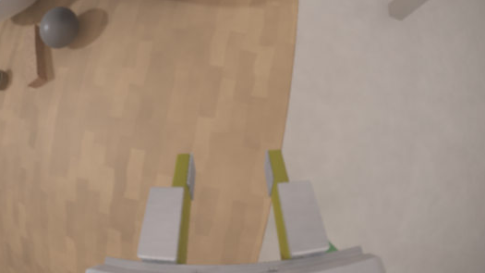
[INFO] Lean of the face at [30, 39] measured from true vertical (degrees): 89
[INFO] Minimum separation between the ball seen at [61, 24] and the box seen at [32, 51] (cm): 2.7
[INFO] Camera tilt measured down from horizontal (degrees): 88
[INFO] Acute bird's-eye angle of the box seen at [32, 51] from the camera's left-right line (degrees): 68
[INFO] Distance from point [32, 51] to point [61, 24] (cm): 8.2
